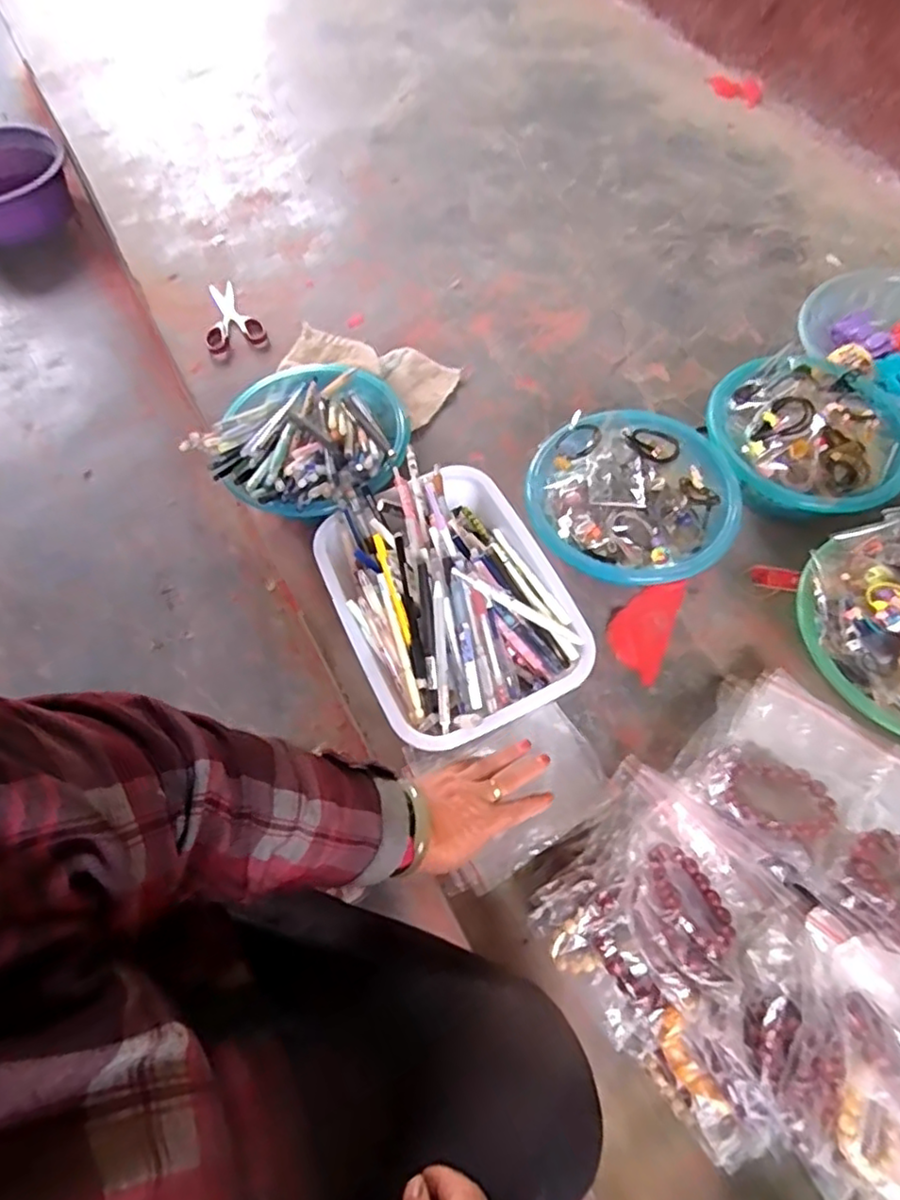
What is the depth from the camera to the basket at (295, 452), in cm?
76.1
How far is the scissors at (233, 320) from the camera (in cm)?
95.0
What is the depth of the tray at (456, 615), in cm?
65.8
